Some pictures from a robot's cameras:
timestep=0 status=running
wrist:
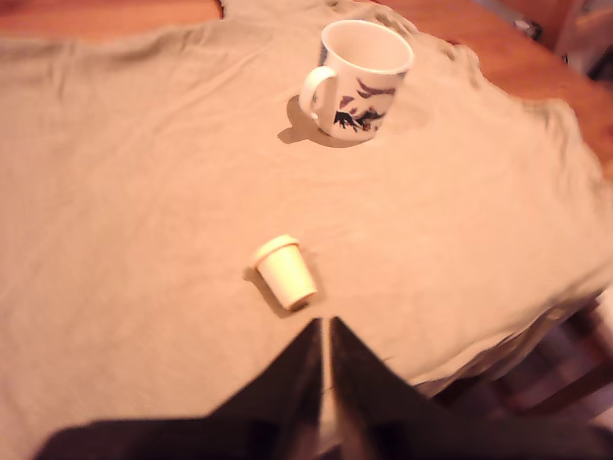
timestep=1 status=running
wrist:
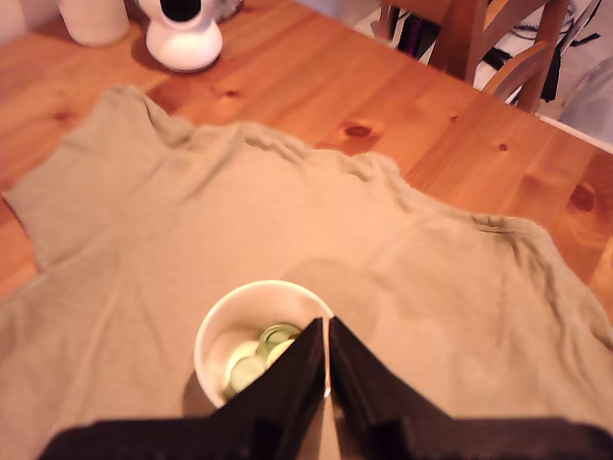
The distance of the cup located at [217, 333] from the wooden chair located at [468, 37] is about 46.9 cm.
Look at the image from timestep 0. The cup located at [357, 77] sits 36.9 cm from the camera.
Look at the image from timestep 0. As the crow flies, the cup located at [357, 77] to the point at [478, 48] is 33.5 cm.
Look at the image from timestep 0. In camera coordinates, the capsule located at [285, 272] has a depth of 28.5 cm.
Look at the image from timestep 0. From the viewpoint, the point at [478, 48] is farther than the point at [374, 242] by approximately 26.5 cm.
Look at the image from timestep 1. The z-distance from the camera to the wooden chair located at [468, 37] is 53.8 cm.
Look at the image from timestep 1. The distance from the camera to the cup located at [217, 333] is 26.9 cm.
